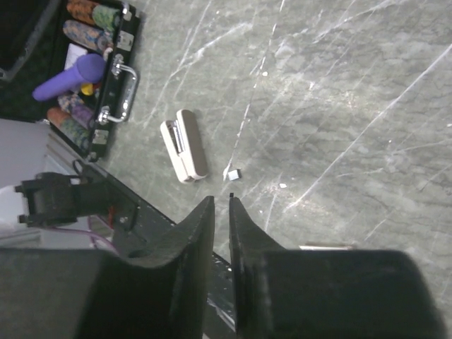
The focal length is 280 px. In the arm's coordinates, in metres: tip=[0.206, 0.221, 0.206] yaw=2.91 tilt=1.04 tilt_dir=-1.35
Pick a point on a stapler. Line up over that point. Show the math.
Stapler: at (181, 134)
Spot straight below the gripper: (334, 187)
Gap right in the picture ≈ -0.207 m
Gap up in the picture ≈ 0.071 m
Picture right, in the arm's axes = (cos(yaw), sin(yaw)) = (cos(2.91), sin(2.91)) = (-0.973, 0.230)
Picture up, in the arm's axes = (-sin(yaw), cos(yaw)) = (-0.230, -0.973)
Move = gap right × picture right + gap up × picture up = -0.207 × (-0.973, 0.230) + 0.071 × (-0.230, -0.973) = (0.185, -0.117) m
Target = tip + move = (0.206, 0.221) + (0.185, -0.117) = (0.391, 0.104) m
Length of the move = √(0.185² + (-0.117)²) = 0.219 m
Already lined up (within 0.02 m)? 0.219 ≥ 0.02, so no
